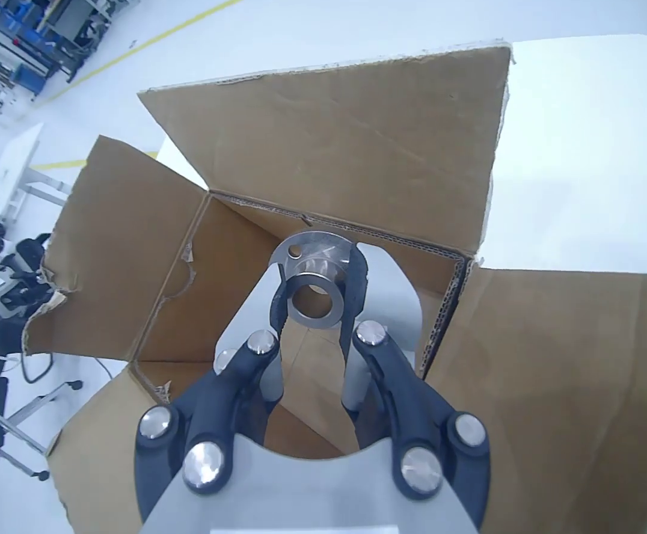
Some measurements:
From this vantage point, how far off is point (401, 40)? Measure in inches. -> 51.0 inches
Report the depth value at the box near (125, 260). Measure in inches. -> 12.1 inches
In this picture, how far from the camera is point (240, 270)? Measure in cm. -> 42.5 centimetres
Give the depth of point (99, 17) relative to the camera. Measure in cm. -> 369.7 centimetres
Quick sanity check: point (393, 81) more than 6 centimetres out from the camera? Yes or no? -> yes
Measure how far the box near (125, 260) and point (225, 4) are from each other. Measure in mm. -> 2916 millimetres
